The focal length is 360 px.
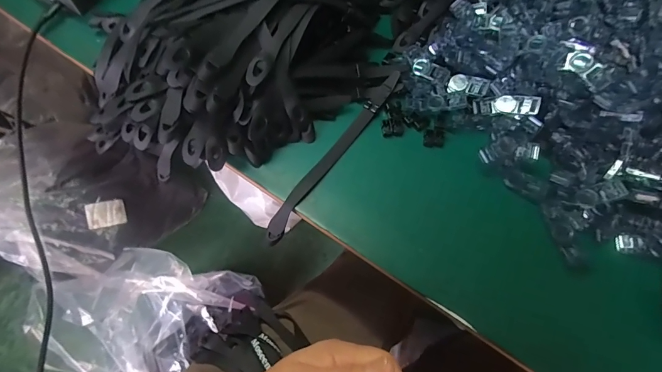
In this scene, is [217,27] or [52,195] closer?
[217,27]

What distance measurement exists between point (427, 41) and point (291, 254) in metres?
0.79

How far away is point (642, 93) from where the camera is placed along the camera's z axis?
1.056ft

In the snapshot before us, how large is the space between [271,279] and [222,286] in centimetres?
19.4

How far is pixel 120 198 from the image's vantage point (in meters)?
0.90

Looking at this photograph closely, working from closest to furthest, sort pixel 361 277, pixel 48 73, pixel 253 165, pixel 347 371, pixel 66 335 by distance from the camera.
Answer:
pixel 347 371
pixel 253 165
pixel 361 277
pixel 66 335
pixel 48 73

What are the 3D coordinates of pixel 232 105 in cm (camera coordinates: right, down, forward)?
(-8.6, -7.0, 31.2)

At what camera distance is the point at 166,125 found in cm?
30.9

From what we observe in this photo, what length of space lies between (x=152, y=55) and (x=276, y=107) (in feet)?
0.40

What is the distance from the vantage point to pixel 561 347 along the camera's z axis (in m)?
0.36

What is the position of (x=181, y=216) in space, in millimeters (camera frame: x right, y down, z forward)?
(-429, 87, 1022)

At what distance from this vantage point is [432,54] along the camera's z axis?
1.294 feet

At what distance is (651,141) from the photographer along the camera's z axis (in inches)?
13.00

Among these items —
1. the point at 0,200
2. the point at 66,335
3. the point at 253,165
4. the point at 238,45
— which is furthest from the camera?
the point at 66,335

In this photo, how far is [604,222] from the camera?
0.33m

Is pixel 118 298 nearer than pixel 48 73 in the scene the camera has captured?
Yes

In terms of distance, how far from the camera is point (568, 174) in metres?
0.33

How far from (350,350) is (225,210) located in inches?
36.54

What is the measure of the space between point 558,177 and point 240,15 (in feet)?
1.06

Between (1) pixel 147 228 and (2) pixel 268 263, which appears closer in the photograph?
(1) pixel 147 228

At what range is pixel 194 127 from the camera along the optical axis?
319mm

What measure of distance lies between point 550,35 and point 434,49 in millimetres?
109

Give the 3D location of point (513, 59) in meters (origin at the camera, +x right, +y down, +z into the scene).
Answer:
(0.184, -0.128, 0.360)
